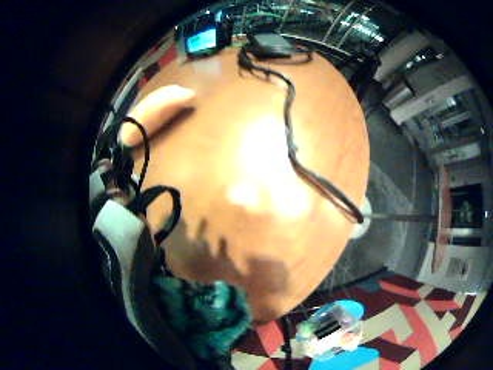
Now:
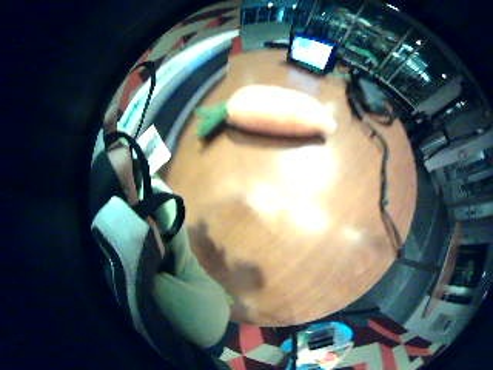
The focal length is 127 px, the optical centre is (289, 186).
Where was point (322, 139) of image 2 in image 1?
[192, 112]
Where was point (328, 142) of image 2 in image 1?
[199, 111]
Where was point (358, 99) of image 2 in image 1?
[253, 52]
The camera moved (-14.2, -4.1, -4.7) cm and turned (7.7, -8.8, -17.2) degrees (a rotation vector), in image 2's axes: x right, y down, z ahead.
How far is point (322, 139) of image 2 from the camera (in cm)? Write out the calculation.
Match in image 1: (192, 112)
Lens distortion: too large to triangulate
Estimated depth ≈ 20.8 cm
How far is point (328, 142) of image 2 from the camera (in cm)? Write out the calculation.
Match in image 1: (199, 111)
Lens distortion: too large to triangulate
Estimated depth ≈ 20.8 cm
